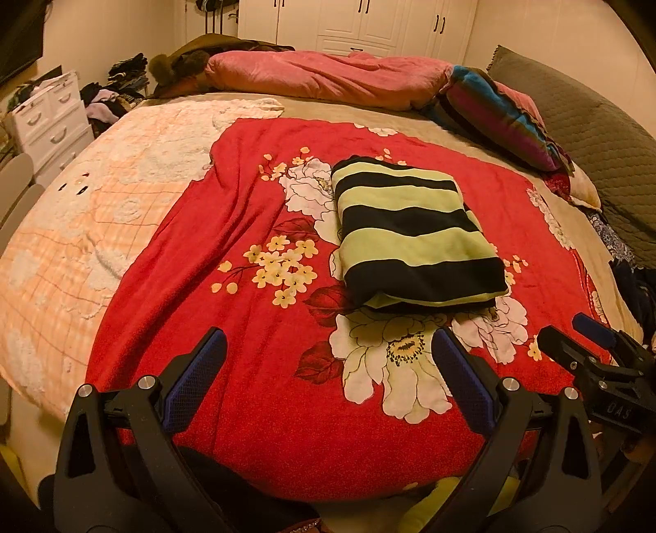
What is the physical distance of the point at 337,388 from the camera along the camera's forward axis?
0.694 feet

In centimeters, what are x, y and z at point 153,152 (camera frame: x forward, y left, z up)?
(44.0, 40.1, 25.1)

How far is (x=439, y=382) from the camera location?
21.7cm

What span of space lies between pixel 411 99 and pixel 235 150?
685 millimetres

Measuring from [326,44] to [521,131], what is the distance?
2216 mm

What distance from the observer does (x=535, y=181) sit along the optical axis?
2.114 feet

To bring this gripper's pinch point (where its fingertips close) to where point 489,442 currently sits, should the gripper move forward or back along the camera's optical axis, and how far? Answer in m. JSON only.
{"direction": "back", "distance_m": 0.087}

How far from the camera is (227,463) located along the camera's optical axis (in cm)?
15.1

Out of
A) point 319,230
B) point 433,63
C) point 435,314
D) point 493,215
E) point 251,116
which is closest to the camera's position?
point 435,314

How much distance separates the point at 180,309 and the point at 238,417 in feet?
0.411

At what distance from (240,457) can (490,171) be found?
2.508 feet

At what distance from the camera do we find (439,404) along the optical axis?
0.203m

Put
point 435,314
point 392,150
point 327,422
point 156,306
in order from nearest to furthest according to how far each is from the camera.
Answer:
1. point 327,422
2. point 156,306
3. point 435,314
4. point 392,150

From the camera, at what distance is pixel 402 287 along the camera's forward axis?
0.225 metres

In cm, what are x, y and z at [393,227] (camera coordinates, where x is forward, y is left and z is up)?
(27.3, -7.4, 3.8)

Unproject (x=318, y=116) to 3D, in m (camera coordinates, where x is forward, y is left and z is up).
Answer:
(0.642, 0.027, 0.418)

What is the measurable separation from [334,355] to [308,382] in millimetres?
37

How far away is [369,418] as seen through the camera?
194 millimetres

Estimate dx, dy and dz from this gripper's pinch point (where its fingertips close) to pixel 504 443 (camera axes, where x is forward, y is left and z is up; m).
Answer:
(-0.090, -0.046, -0.013)

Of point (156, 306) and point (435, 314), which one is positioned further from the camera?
point (435, 314)

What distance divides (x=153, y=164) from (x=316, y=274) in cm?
43.4

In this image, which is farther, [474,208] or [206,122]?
[206,122]

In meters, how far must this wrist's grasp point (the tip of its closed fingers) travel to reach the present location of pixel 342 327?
0.127

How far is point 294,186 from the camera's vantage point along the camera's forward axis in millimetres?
390

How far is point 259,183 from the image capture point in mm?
382

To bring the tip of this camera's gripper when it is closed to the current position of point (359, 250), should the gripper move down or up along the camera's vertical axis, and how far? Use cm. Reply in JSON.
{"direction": "up", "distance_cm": 4.5}

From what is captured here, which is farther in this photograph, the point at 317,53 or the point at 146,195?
the point at 317,53
